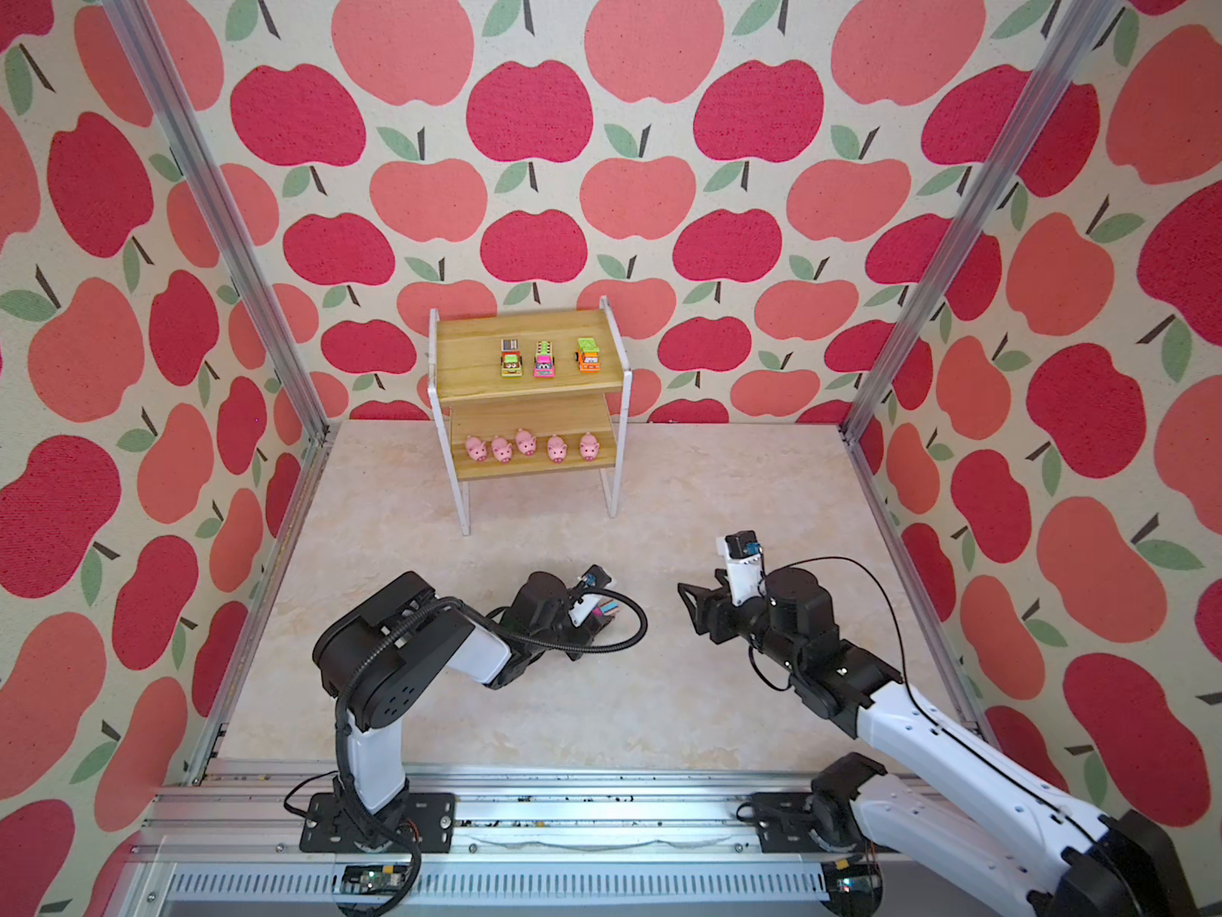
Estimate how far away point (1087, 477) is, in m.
0.708
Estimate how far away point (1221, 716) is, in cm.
56.9
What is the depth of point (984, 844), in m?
0.523
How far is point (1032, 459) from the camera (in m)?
0.794
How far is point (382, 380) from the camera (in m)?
1.191
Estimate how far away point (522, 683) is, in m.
0.880
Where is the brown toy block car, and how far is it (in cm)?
(512, 361), 82.1 cm
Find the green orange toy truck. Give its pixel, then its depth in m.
(587, 357), 0.832 m
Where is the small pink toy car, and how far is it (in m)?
(544, 368), 0.824 m
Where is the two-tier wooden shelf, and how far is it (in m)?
(515, 398), 0.816 m
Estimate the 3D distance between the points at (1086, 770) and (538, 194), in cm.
111.7
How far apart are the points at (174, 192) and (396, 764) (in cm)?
84.3
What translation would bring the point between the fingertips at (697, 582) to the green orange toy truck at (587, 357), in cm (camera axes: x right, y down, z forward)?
-16.3, -33.4, 0.4
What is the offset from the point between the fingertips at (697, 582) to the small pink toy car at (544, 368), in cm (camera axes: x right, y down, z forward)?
-22.6, -31.6, -0.4
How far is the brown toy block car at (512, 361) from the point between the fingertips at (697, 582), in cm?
42.7
